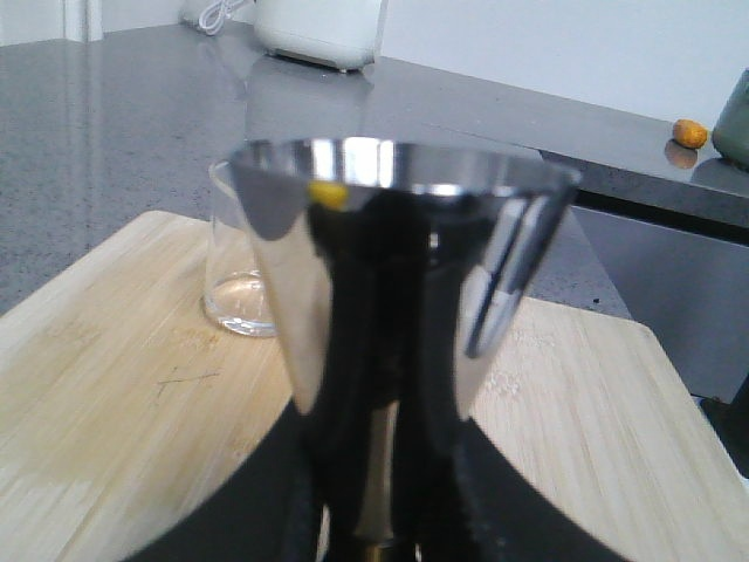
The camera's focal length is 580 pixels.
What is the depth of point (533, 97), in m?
1.192
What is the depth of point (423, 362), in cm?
6.8
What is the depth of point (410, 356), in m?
0.067
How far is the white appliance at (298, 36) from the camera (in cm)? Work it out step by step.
True span ≈ 21.0 cm
Edges: (255, 36), (380, 36)
Apparent span = 380 - 255 = 125 px
Distance = focal length * true span / apparent span = 580 * 21.0 / 125 = 97.4 cm
